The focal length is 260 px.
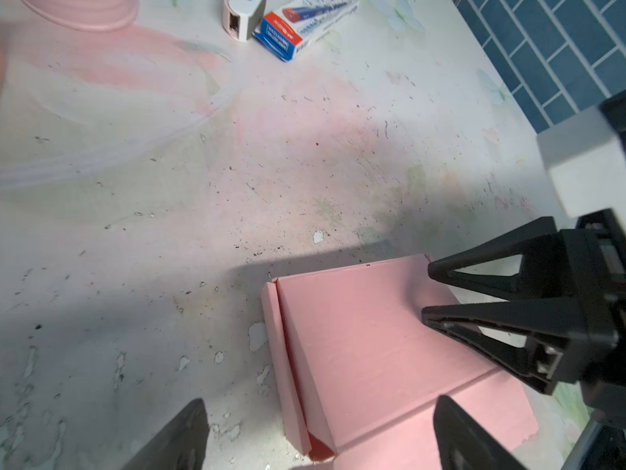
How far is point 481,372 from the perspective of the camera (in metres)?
0.168

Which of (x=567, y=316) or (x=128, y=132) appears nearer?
(x=567, y=316)

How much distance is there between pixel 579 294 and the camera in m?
0.127

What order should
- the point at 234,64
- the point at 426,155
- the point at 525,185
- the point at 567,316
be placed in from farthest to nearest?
the point at 525,185
the point at 426,155
the point at 234,64
the point at 567,316

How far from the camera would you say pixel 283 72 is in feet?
1.082

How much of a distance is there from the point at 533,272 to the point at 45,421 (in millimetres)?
315

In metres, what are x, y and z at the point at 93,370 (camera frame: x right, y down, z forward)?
(-0.140, 0.080, 0.164)

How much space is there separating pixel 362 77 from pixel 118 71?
286 mm

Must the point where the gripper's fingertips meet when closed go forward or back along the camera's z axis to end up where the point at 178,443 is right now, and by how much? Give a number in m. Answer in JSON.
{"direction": "back", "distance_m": 0.020}

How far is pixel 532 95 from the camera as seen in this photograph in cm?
58.1

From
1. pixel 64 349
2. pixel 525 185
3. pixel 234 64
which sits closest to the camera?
pixel 64 349

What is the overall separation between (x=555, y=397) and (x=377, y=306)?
0.291 m

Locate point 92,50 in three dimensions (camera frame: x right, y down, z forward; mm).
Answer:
(-196, -153, 253)

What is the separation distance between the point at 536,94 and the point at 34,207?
0.815m

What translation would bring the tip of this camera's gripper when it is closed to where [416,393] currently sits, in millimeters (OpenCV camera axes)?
(61, 30, 60)

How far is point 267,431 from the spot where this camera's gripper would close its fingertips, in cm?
12.3

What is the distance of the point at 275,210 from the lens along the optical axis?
254 millimetres

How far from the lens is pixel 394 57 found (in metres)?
0.436

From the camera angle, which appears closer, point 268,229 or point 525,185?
point 268,229

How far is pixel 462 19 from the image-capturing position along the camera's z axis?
0.597 metres

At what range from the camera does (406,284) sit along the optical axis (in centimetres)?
20.8

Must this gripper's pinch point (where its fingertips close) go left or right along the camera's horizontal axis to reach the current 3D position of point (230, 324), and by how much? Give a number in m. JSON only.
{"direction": "left", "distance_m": 0.065}

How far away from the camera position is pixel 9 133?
0.203 metres

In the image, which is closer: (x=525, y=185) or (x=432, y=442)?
(x=432, y=442)

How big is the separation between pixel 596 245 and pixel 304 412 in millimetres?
189

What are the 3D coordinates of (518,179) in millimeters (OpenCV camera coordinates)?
(342, -85, 440)

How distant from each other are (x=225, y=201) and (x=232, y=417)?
16.1 cm
